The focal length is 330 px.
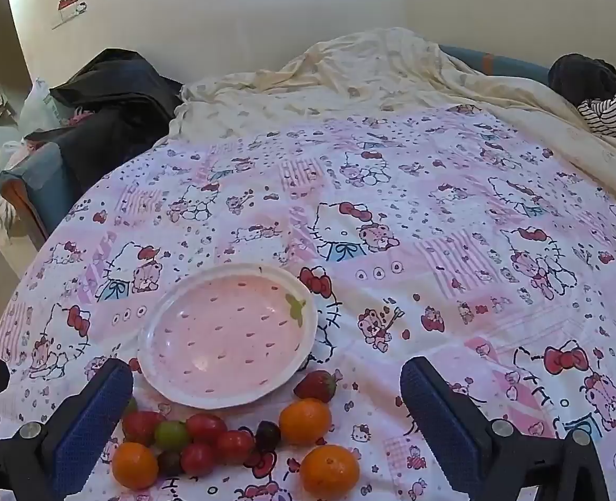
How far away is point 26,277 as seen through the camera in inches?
15.10

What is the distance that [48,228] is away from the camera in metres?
0.502

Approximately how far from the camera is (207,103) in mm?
1257

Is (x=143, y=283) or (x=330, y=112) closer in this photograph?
(x=143, y=283)

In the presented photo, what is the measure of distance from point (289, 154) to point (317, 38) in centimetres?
112.2

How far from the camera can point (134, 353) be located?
0.317 metres

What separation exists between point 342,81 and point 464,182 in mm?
917

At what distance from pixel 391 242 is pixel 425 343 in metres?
0.151

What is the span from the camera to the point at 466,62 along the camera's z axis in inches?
41.12

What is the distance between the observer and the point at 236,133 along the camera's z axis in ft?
3.115

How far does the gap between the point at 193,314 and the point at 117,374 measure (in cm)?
29.6

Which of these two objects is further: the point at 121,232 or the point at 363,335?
the point at 121,232

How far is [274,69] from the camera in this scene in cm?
147.1

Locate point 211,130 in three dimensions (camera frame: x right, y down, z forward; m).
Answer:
(-0.313, -0.406, 1.004)

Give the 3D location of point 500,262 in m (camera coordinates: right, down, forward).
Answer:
(0.240, 0.012, 0.353)

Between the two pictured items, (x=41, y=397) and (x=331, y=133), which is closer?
(x=41, y=397)

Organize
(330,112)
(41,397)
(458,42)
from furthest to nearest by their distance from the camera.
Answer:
(458,42) > (330,112) > (41,397)

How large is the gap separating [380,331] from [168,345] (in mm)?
235

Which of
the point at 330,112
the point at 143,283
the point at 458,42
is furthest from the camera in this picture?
the point at 458,42

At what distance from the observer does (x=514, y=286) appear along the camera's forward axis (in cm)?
31.9

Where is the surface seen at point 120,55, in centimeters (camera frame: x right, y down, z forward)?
(-81.3, -91.3, 110.2)

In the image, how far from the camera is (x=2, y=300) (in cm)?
124.4

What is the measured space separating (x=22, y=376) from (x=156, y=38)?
159.9cm
